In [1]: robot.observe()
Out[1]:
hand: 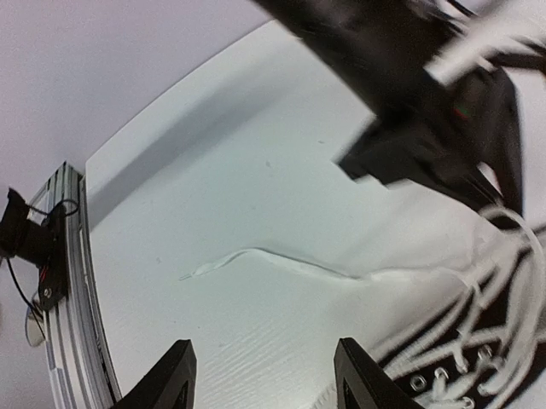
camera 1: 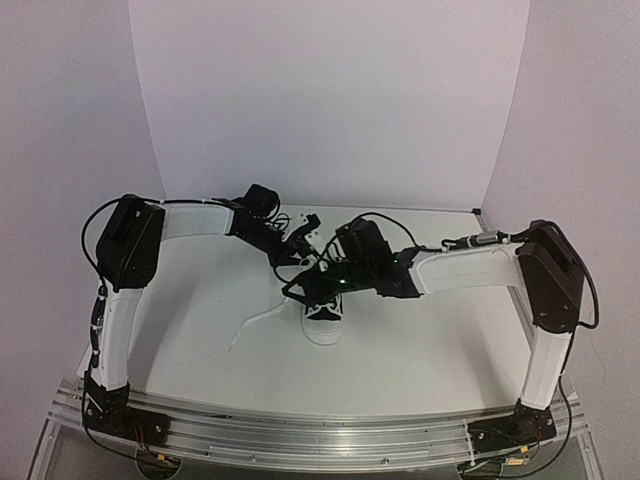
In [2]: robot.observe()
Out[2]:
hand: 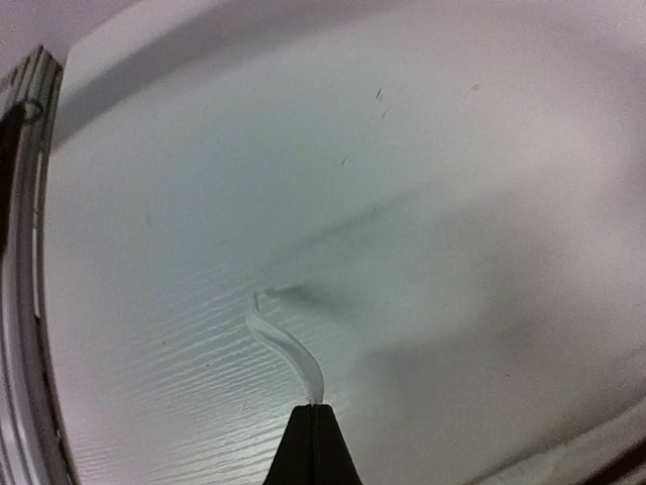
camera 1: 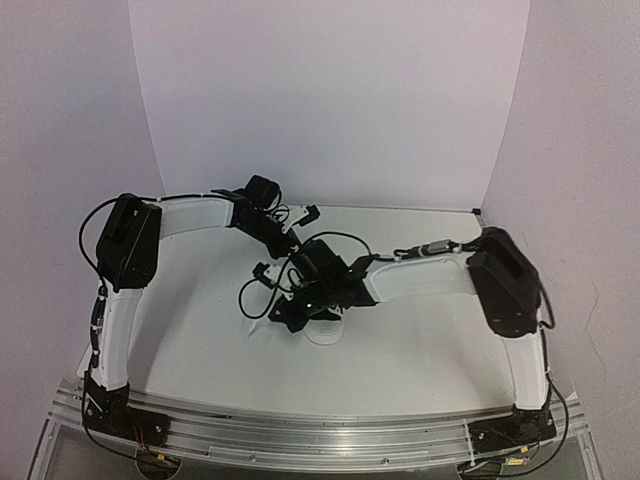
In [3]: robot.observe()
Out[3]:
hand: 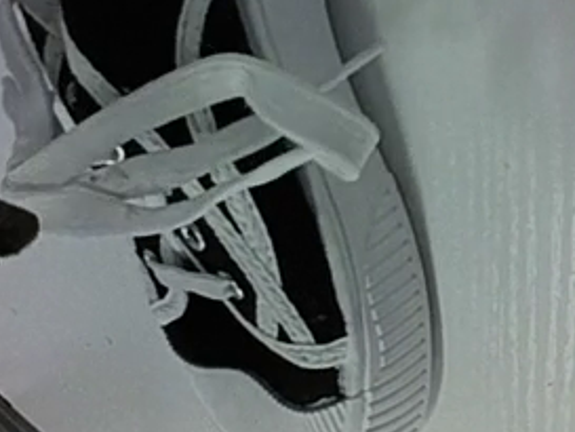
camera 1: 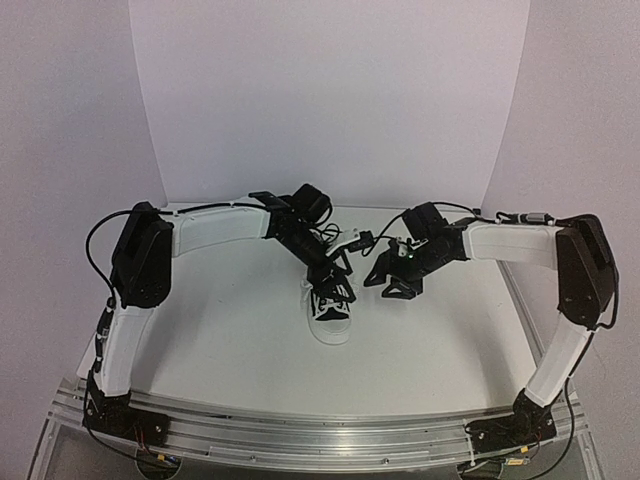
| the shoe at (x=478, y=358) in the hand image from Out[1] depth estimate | 4.4 inches |
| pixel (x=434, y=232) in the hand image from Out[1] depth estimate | 8.4 inches |
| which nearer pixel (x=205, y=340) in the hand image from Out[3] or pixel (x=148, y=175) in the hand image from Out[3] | Pixel (x=148, y=175) in the hand image from Out[3] |
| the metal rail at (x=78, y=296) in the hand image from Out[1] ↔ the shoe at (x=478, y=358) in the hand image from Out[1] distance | 16.8 inches |
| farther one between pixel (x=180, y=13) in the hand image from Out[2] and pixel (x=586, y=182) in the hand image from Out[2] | Pixel (x=180, y=13) in the hand image from Out[2] |
